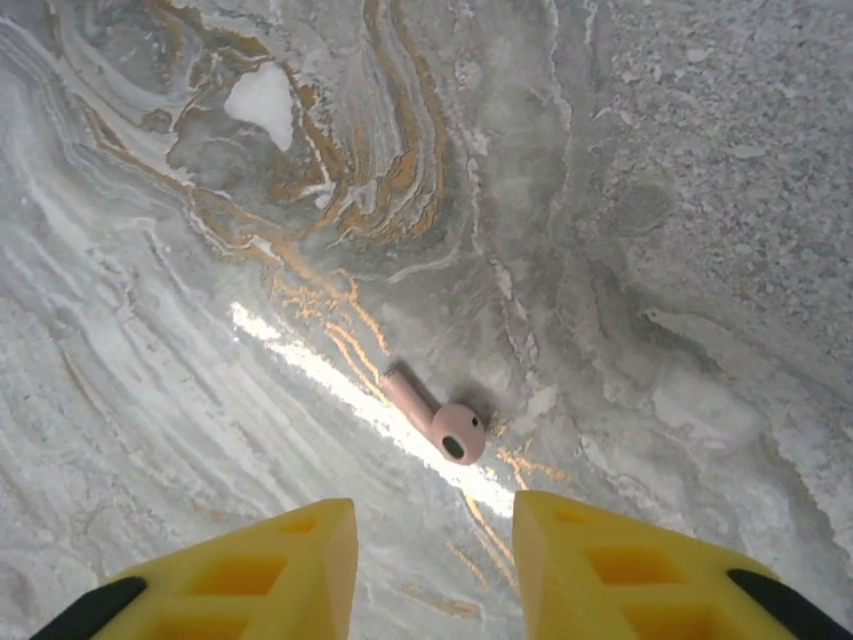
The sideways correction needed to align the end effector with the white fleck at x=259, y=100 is 4.5 centimeters left.
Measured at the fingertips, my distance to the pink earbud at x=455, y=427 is 4.4 centimeters.
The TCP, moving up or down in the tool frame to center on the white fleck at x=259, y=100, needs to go 6.5 centimeters up.
